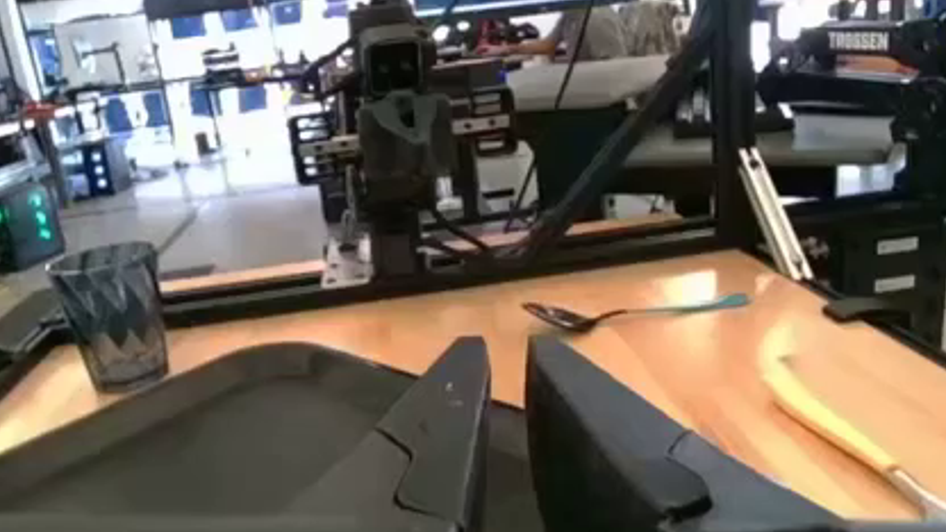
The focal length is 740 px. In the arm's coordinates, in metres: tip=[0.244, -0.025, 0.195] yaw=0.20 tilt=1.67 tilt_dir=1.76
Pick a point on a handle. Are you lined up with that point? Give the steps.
Handle: pixel (794, 396)
Spot straight below the gripper: below the picture
Offset right in the picture ~ 0.201 m
Offset up in the picture ~ 0.343 m
Picture right, in the arm's axes = (cos(yaw), sin(yaw)) = (cos(0.20), sin(0.20)) = (0.980, 0.199)
Picture up, in the arm's axes = (-sin(yaw), cos(yaw)) = (-0.199, 0.980)
Move = offset right * picture right + offset up * picture up = 0.201 * (0.980, 0.199) + 0.343 * (-0.199, 0.980) = (0.129, 0.376) m
Goal = tip + move = (0.244, -0.025) + (0.129, 0.376) = (0.373, 0.351) m
Distance to move = sqrt(0.129**2 + 0.376**2) = 0.398 m
Lined up (within 0.02 m)? 0.398 >= 0.02, so no
